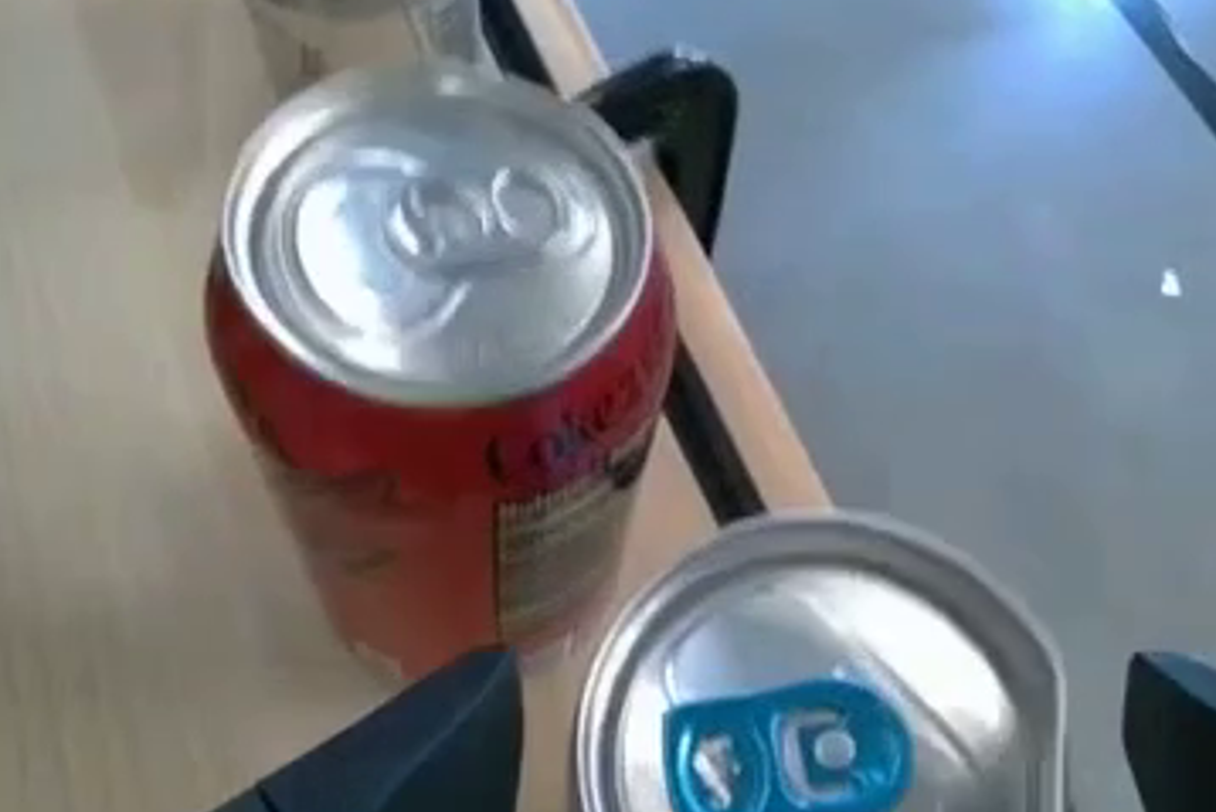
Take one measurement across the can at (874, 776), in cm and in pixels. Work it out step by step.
Actual span ≈ 4.9 cm
Edges: (572, 776), (1061, 776)
Apparent span = 1061 − 572 = 489 px
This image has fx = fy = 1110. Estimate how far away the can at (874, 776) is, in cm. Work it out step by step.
Distance from the camera = focal length × actual span / apparent span = 1110 × 4.9 / 489 = 11.1 cm
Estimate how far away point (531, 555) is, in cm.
17.0
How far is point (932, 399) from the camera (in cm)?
141.7
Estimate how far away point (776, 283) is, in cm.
146.0
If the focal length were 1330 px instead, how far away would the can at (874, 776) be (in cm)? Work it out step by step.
Distance from the camera = focal length × actual span / apparent span = 1330 × 4.9 / 489 = 13.3 cm
